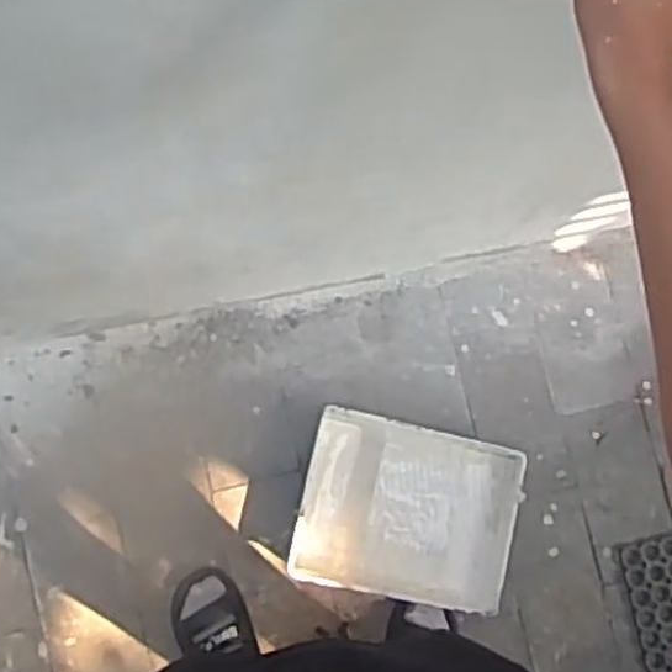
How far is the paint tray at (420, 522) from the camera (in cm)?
153.9
